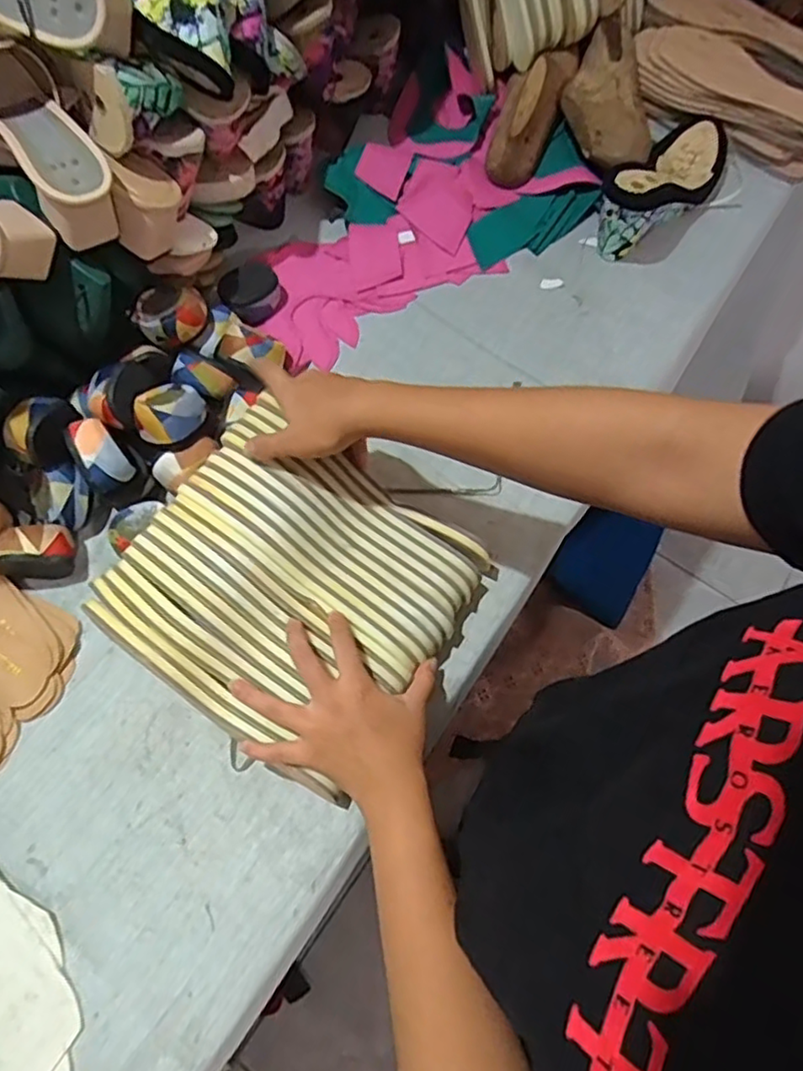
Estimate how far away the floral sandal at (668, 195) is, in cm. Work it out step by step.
Edge pixels: (597, 229), (727, 141)
True size ≈ 17.2 cm
Size in pixels = sqrt((727 - 597)^2 + (229 - 141)^2) = 157 px
Focal length ≈ 640 px
Depth = focal length * true size / size in pixels = 640 * 17.2 / 157 = 70.1 cm
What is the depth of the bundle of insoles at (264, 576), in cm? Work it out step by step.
Edge pixels: (174, 494), (409, 684)
True size ≈ 24.7 cm
Size in pixels = sqrt((409 - 174)^2 + (684 - 494)^2) = 302 px
Depth = focal length * true size / size in pixels = 640 * 24.7 / 302 = 52.3 cm
